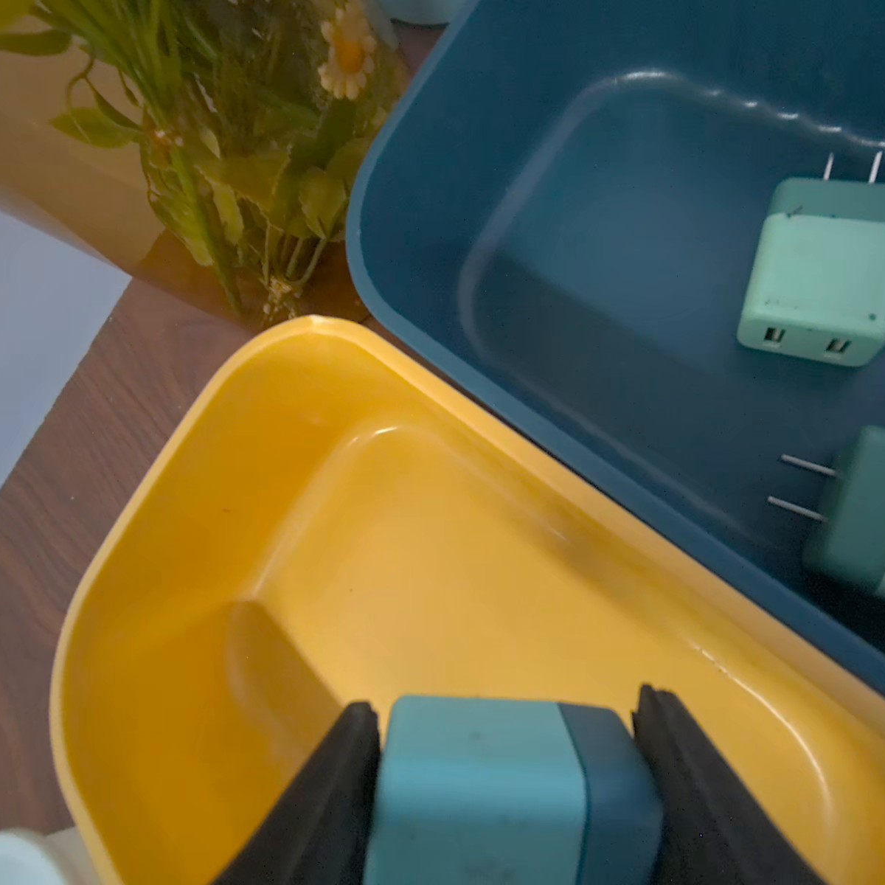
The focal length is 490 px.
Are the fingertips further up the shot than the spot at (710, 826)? yes
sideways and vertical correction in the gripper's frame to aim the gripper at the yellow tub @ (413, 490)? left 3.5 cm, then down 2.3 cm
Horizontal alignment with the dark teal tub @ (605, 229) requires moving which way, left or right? right
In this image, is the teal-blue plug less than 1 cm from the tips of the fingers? no
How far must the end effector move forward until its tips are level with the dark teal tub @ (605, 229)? 17.4 cm
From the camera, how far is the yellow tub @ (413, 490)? 21.3 cm
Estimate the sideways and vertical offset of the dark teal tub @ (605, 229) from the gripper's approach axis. right 4.9 cm, then up 7.0 cm
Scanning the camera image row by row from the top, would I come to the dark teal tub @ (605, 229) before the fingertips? yes
